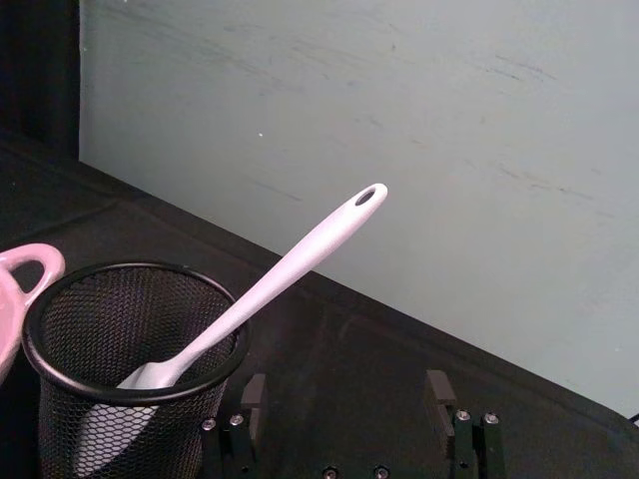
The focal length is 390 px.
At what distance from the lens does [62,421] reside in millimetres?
151

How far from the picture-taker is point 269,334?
13.25 inches

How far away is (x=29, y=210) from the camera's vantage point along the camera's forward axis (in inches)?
14.95

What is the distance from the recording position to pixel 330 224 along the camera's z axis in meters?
0.180

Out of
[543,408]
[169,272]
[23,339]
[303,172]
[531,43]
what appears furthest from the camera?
[303,172]

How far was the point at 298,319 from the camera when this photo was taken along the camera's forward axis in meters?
0.364

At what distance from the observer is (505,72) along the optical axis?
1.935 feet

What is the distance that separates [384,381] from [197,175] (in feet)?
2.083

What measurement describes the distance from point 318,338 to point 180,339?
155 mm

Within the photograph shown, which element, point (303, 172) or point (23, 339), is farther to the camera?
point (303, 172)

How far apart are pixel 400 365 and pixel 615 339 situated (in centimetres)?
56.0

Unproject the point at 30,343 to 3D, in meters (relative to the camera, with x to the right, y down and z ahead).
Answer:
(-0.105, 0.038, 0.141)

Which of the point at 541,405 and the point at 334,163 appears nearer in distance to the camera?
the point at 541,405

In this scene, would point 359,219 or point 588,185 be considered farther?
point 588,185

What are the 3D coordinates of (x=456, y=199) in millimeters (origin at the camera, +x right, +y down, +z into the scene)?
(238, -71, 679)

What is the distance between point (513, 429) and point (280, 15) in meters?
0.673

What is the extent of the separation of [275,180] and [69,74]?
0.461 m

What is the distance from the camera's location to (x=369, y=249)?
76.3cm

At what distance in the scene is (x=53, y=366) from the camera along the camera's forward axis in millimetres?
136

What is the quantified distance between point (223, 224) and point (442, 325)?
1.641 ft

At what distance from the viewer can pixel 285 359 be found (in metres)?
0.318

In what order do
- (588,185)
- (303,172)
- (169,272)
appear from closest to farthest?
1. (169,272)
2. (588,185)
3. (303,172)

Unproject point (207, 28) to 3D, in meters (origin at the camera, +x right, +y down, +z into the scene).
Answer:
(-0.202, -0.383, 0.705)
